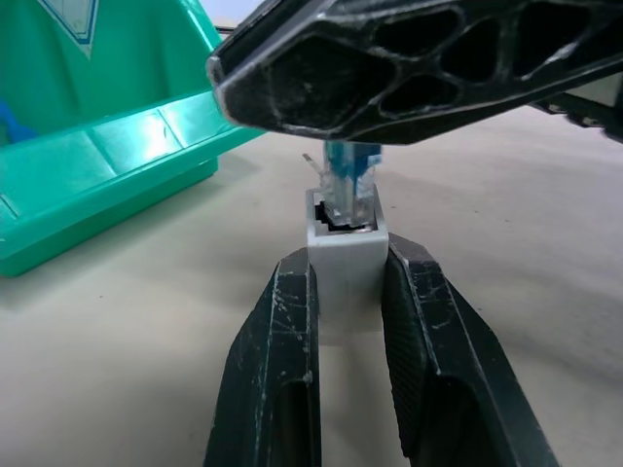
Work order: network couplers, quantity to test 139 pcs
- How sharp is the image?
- It is somewhat soft, with the nearest parts of the black jaws looking blurry.
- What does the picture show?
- Black gripper jaws hold a small white block with a clear and blue plug in its top, above a pale surface with a green plastic bin nearby.
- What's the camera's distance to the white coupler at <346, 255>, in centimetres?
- Maybe 8.3 centimeters.
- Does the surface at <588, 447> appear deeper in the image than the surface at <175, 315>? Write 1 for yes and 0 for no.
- 0
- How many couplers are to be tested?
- 139 pcs
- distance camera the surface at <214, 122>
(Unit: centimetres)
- Around 16.0 centimeters.
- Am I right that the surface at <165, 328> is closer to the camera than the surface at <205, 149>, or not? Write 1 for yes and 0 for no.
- 1
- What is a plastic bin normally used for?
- It is used for storing and sorting small items.
